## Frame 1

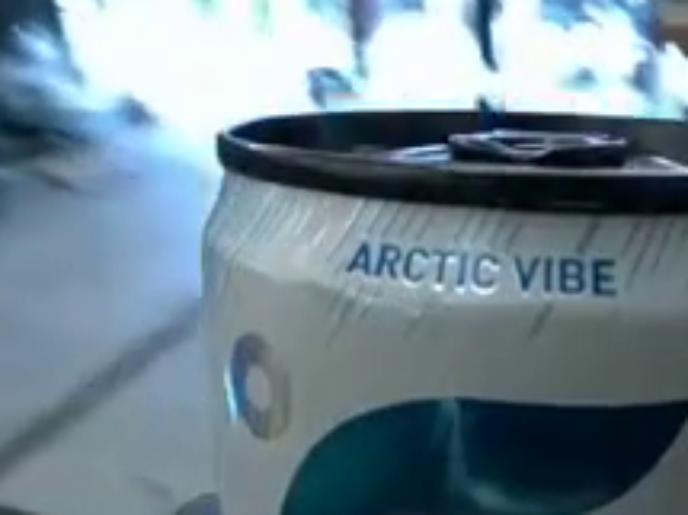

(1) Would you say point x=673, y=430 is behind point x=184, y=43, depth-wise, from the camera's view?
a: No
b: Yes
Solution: a
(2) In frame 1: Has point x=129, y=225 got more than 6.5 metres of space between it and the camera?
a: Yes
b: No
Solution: b
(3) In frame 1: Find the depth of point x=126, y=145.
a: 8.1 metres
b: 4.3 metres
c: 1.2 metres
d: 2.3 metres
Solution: b
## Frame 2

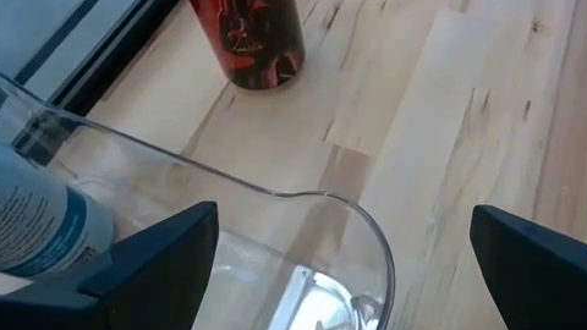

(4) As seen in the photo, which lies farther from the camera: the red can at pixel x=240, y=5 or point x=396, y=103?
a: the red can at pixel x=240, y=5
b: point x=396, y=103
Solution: b
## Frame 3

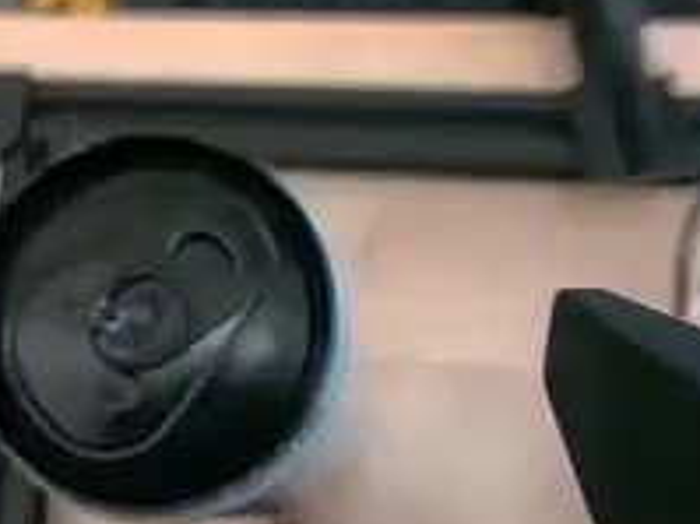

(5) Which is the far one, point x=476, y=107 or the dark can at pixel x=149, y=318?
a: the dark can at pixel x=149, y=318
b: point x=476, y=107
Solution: b
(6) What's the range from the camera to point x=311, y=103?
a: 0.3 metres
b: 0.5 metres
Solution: a
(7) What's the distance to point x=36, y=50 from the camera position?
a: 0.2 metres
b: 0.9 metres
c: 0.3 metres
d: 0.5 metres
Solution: c
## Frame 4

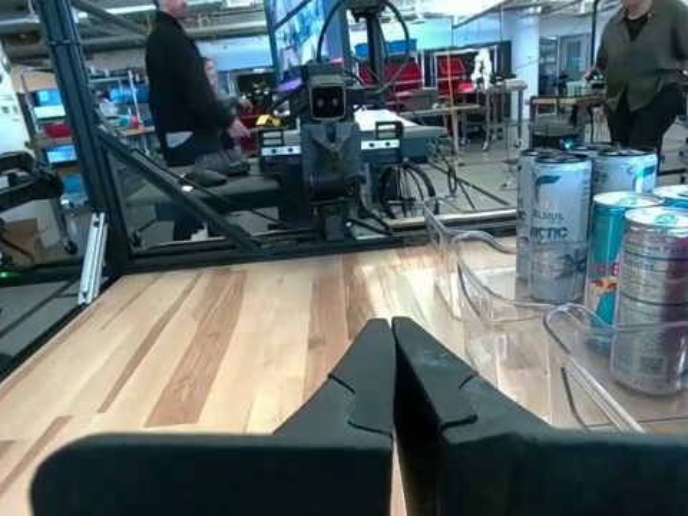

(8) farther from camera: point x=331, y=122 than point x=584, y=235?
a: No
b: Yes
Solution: b
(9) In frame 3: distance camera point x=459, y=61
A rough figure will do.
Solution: 0.3 metres
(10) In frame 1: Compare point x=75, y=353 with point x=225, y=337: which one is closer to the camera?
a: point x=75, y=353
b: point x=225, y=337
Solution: b
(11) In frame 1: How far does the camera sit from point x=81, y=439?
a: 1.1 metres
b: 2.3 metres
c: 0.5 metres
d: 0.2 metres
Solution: b
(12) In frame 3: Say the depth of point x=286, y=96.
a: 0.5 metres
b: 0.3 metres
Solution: b
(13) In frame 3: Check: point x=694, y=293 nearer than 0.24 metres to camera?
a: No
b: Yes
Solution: a
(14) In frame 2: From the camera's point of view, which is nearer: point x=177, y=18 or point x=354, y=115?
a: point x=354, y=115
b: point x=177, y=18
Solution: a
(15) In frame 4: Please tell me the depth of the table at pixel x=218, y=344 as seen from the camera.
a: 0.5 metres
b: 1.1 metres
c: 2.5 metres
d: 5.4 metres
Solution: a
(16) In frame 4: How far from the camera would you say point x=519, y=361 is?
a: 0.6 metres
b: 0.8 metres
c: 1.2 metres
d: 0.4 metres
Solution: d
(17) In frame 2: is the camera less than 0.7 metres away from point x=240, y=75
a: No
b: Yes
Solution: b
